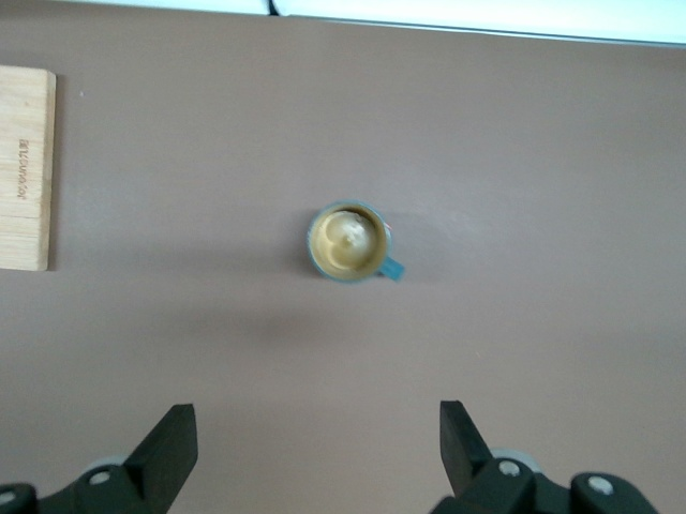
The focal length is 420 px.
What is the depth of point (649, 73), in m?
0.495
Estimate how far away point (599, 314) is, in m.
0.510
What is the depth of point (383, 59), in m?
0.496
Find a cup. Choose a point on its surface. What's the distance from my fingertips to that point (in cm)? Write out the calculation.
Where the fingertips would meet: pixel (318, 409), depth ≈ 16.4 cm
Cup: pixel (348, 235), depth ≈ 50.5 cm
Forward = object depth − fingertip depth = 50.5 − 16.4 = 34.1 cm
Right of the fingertips ≈ 1.5 cm
Down from the fingertips ≈ -8.9 cm
Straight-line distance = √(forward² + right² + down²) = √(34.1² + 1.5² + (-8.9)²) = 35.3 cm
